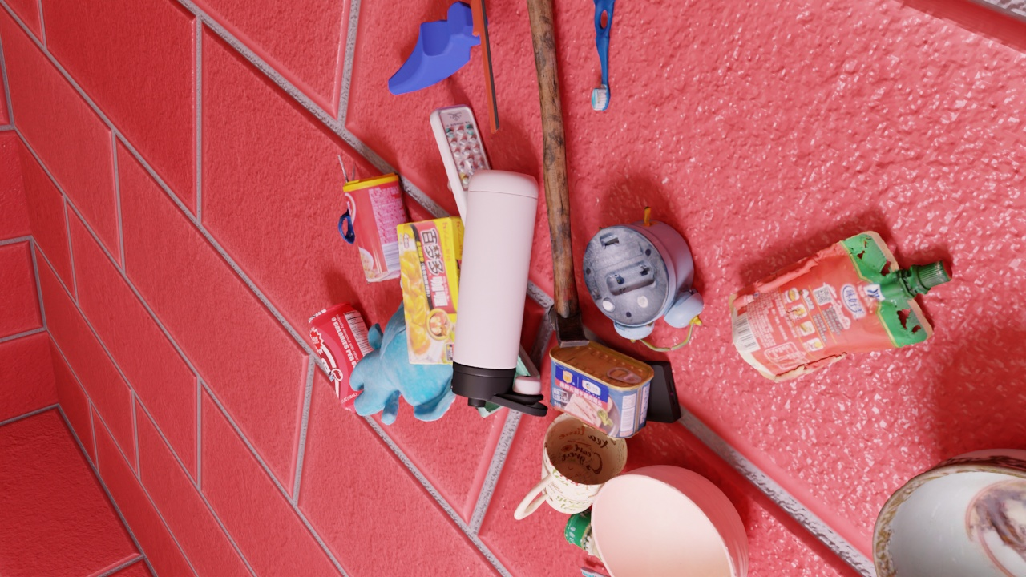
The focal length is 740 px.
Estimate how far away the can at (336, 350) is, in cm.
102.1
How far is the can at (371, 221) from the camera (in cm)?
88.7
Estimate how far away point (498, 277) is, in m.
0.686
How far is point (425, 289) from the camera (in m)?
0.765
